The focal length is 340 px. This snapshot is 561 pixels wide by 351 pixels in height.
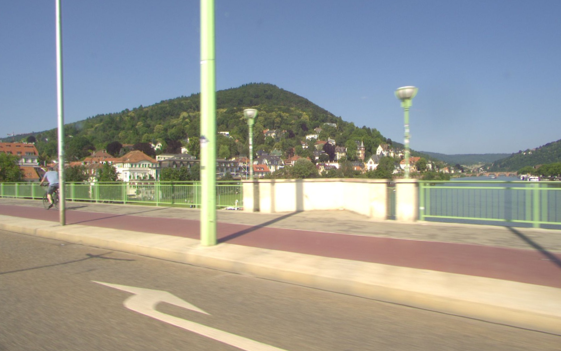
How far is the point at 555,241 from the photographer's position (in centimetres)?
641

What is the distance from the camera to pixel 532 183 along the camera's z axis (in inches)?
300

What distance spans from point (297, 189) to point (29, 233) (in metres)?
8.03

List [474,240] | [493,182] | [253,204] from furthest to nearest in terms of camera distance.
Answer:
[253,204], [493,182], [474,240]

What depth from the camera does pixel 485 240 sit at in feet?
21.3

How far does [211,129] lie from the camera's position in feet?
22.2

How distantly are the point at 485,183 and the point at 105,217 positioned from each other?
11.3 m

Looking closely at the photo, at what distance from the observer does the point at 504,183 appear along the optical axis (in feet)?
26.0

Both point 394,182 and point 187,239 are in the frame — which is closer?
point 187,239

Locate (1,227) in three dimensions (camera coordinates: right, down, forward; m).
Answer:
(-8.85, 1.58, 11.10)

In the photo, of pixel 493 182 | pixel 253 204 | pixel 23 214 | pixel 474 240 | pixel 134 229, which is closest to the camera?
pixel 474 240

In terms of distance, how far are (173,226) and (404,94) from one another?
23.1 feet

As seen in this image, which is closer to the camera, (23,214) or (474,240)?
(474,240)

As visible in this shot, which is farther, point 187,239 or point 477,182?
point 477,182

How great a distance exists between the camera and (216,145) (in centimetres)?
686

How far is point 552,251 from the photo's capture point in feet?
18.4

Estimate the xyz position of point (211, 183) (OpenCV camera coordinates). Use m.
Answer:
(-1.34, 0.15, 6.74)

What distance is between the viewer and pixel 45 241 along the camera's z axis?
28.6 ft

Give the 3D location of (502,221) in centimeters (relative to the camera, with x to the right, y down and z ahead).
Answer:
(528, 104, 795)

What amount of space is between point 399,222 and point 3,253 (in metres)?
9.11

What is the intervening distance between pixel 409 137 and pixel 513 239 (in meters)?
3.57

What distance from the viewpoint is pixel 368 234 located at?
738 centimetres

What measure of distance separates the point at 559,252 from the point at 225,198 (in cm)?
989
